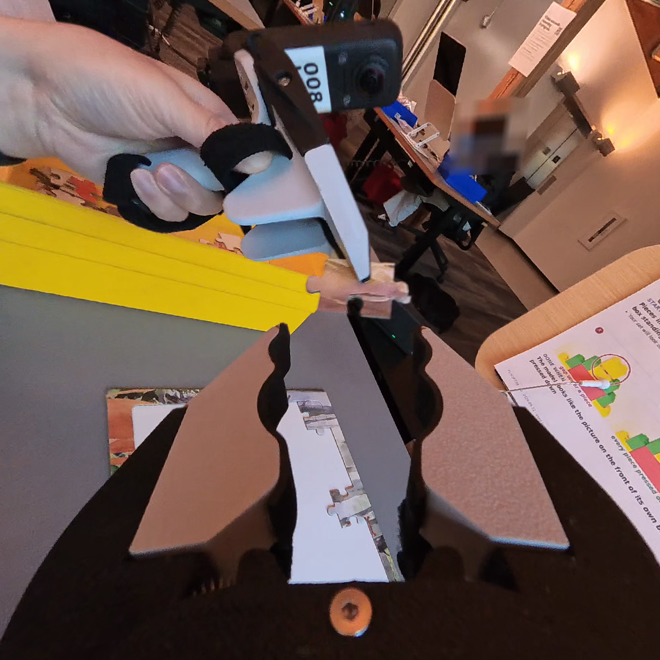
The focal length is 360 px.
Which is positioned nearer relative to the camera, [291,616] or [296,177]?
[291,616]

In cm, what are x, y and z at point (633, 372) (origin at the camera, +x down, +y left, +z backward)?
(4.1, -27.8, -30.7)

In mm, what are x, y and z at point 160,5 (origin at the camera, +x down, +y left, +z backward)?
(-2430, 1251, -3110)

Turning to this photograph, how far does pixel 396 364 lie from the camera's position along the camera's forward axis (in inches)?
21.83

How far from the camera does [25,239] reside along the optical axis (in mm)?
283

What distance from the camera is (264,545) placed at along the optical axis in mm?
70

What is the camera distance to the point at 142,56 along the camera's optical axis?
19.8 centimetres

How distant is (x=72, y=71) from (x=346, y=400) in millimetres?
351

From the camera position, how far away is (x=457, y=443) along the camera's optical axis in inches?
3.05

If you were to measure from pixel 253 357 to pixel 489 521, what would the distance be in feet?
0.255

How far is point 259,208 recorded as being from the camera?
0.598 ft

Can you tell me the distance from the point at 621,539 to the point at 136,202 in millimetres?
243

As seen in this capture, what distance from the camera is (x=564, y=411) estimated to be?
0.322 meters

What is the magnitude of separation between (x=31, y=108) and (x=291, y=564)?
0.320 metres

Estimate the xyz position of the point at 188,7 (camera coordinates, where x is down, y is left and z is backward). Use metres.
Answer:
(-3.133, 1.355, -4.018)

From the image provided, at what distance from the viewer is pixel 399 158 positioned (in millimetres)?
2435

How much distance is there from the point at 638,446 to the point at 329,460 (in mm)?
277

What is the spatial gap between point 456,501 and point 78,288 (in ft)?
1.176

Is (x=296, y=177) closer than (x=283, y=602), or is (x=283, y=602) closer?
(x=283, y=602)

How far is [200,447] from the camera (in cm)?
8.1
